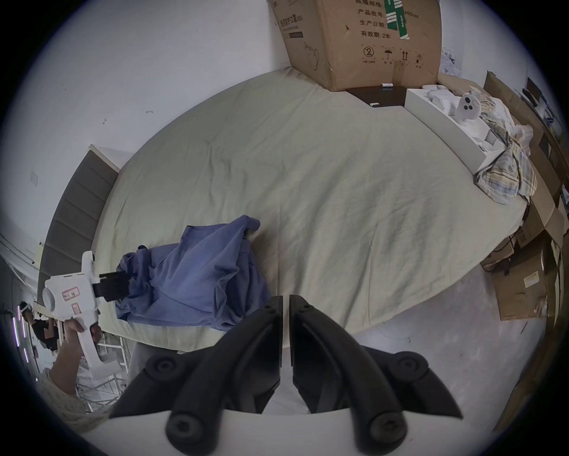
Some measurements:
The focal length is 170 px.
Input: Which is farther away in this picture, point (255, 167) or point (375, 275)?
Output: Point (255, 167)
Input: Report the point-to-point distance between point (255, 167) and point (181, 357).
Output: Approx. 33.9 cm
Input: Is point (181, 357) less than 9 cm out from the lens? Return a boolean.
Output: True
Input: Find the distance between point (182, 120) and the camera.
Output: Approx. 70.3 cm
